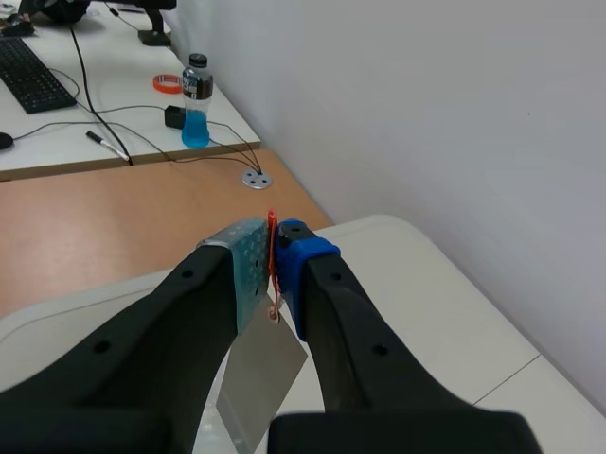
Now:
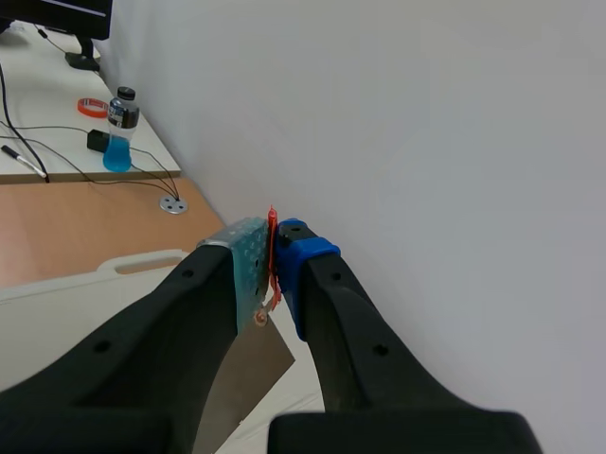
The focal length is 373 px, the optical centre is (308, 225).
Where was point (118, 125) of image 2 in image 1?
[193, 97]
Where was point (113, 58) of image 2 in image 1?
[183, 31]
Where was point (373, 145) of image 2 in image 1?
[510, 83]
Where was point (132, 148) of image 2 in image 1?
[209, 122]
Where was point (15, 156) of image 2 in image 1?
[99, 141]
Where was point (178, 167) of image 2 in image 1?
[257, 138]
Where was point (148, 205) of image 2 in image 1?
[230, 182]
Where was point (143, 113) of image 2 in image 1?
[217, 83]
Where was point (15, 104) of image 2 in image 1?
[96, 88]
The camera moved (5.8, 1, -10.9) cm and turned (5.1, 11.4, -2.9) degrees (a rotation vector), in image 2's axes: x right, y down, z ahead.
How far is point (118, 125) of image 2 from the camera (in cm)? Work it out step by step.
Same point in image 1: (193, 97)
Lens distortion: small
With the camera's turn undone = (193, 97) rotated by (-5.1, -11.4, 2.9) degrees = (116, 116)
Shift in y = 116 - 125 = -9 px, too small to triangulate
Depth ≈ 92.2 cm
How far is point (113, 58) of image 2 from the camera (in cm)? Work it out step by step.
Same point in image 1: (183, 31)
Lens distortion: small
With the camera's turn undone = (183, 31) rotated by (-5.1, -11.4, 2.9) degrees = (111, 49)
Shift in y = 49 - 58 = -9 px, too small to triangulate
Depth ≈ 138.7 cm
